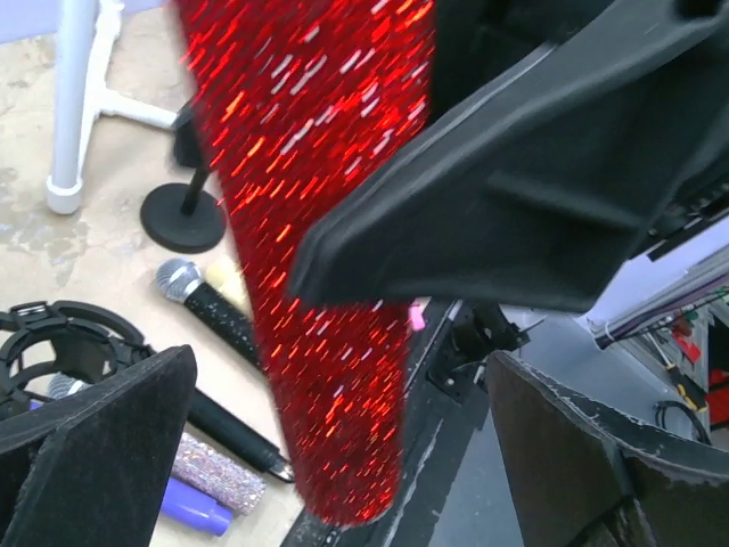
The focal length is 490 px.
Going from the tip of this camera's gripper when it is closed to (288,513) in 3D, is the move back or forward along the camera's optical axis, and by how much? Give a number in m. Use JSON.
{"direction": "forward", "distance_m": 0.384}

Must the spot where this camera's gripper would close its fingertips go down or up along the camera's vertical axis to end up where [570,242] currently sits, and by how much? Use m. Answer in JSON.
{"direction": "up", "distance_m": 0.032}

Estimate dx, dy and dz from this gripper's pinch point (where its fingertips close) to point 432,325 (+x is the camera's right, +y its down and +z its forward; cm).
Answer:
(11.4, 5.7, 62.8)

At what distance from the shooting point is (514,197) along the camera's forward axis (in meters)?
0.092

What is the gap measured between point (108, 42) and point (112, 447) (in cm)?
82.1

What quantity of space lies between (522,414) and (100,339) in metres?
0.213

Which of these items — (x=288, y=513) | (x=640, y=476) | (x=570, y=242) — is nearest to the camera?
(x=640, y=476)

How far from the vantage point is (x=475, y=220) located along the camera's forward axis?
8.9 cm

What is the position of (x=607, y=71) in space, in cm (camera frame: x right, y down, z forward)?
(4.0, -3.3, 8.1)

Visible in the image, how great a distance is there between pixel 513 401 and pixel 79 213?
0.623 m

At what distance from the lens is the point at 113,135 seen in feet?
2.235

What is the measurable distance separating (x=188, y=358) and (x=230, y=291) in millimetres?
472

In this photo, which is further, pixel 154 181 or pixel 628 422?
pixel 154 181

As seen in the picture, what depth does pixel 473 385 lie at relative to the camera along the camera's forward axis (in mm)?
745

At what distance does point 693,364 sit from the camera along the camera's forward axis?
1.063 metres

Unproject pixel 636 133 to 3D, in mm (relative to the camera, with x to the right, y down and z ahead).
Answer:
(58, -30, 105)

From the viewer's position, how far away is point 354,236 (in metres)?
0.072

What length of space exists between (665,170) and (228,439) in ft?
1.646

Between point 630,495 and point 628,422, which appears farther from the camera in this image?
point 628,422

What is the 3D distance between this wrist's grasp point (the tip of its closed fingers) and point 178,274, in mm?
466

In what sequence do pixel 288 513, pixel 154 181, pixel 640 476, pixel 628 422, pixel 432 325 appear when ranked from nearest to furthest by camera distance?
pixel 640 476 → pixel 628 422 → pixel 288 513 → pixel 154 181 → pixel 432 325

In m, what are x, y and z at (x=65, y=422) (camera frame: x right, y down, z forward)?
(-0.053, 0.026, 0.086)

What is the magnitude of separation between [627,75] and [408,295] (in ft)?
0.172

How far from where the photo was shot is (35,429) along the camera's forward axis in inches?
3.28

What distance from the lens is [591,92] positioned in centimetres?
8.2

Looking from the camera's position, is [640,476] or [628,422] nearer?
[640,476]

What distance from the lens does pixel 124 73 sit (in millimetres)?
753
